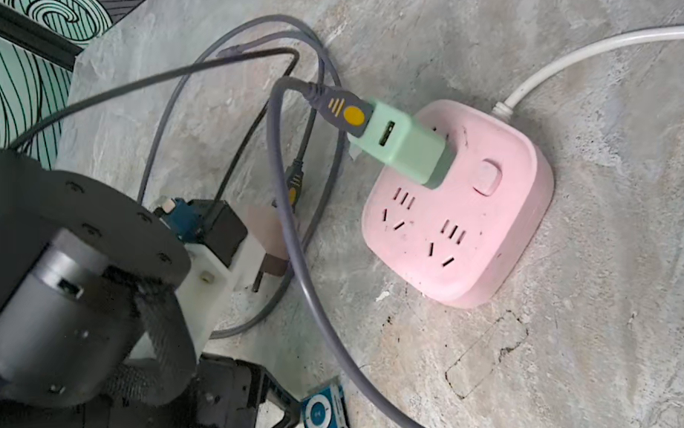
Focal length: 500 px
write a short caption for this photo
charger plugged into a pink power strip

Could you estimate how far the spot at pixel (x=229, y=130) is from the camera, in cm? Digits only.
50.7

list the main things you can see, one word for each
charger, cables, outlets, gripper

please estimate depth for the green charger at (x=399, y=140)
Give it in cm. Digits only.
26.5

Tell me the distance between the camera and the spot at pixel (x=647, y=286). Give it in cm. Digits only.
22.4

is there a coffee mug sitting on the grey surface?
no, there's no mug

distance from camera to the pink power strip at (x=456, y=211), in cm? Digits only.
27.4

